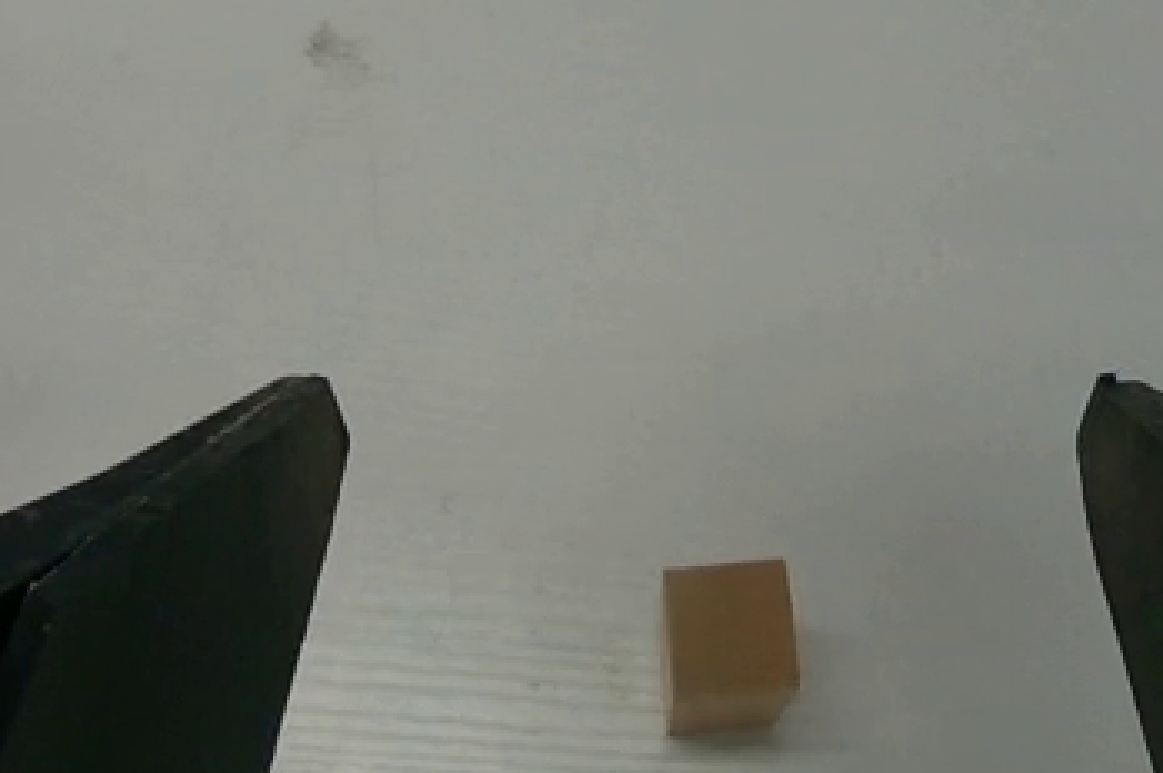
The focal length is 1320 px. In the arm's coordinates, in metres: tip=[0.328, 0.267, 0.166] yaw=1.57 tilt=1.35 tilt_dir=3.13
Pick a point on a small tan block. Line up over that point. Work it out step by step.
Small tan block: at (731, 661)
Spot straight below the gripper: (677, 643)
Error right in the image ≈ 0.011 m
Error up in the image ≈ -0.004 m
Image right, in the arm's axes = (cos(yaw), sin(yaw)) = (cos(1.57), sin(1.57)) = (0.001, 1.000)
Image up, in the arm's axes = (-sin(yaw), cos(yaw)) = (-1.000, 0.001)
Move = error right × image right + error up × image up = 0.011 × (0.001, 1.000) + (-0.004) × (-1.000, 0.001) = (0.004, 0.011) m
Target = tip + move = (0.328, 0.267) + (0.004, 0.011) = (0.332, 0.278) m
Distance to move = √(0.004² + 0.011²) = 0.012 m
Lined up to begin with (within 0.02 m)? 0.012 < 0.02, so yes
